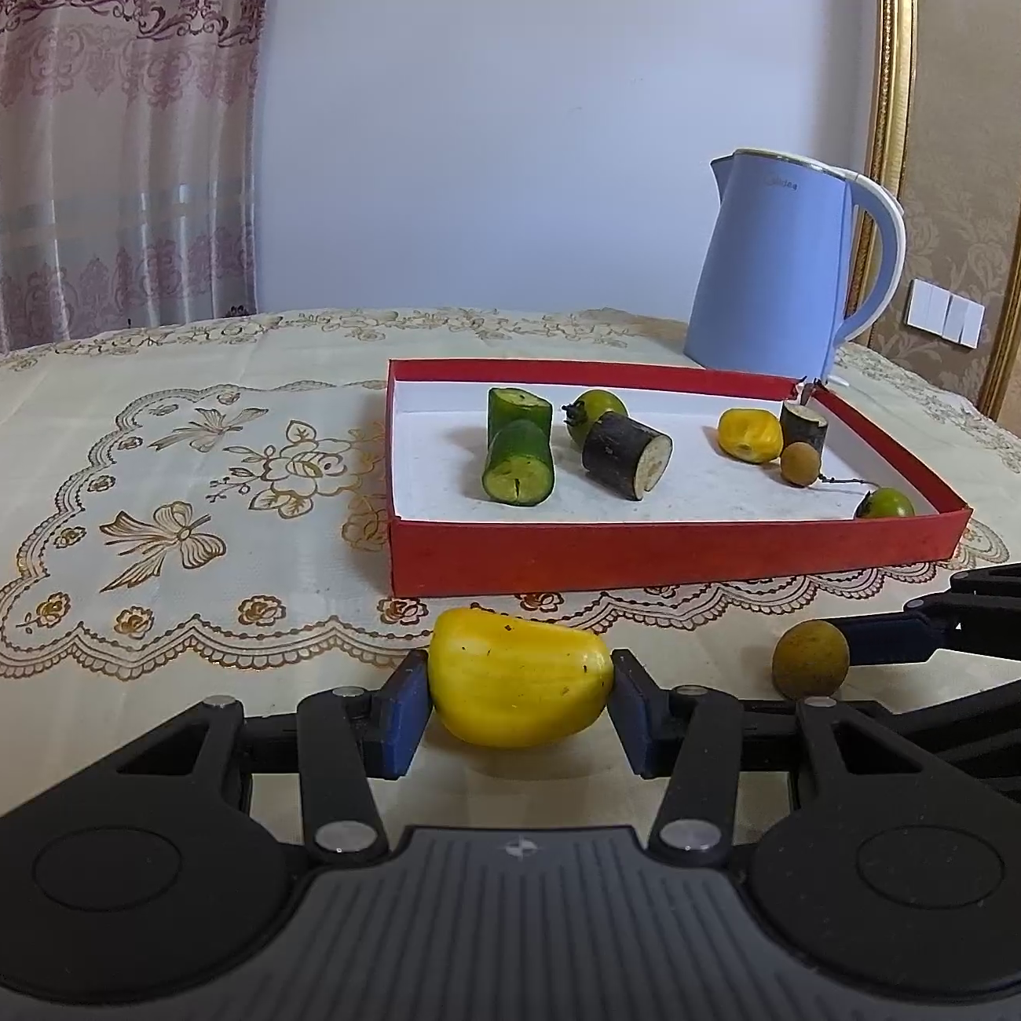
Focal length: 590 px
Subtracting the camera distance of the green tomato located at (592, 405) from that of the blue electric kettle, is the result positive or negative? Positive.
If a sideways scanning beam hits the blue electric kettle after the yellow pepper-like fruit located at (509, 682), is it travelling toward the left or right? Right.
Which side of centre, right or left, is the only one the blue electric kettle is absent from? Left.
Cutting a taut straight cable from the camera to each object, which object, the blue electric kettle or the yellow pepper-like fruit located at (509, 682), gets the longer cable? The blue electric kettle.
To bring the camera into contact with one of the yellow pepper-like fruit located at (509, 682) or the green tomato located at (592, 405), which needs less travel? The yellow pepper-like fruit.
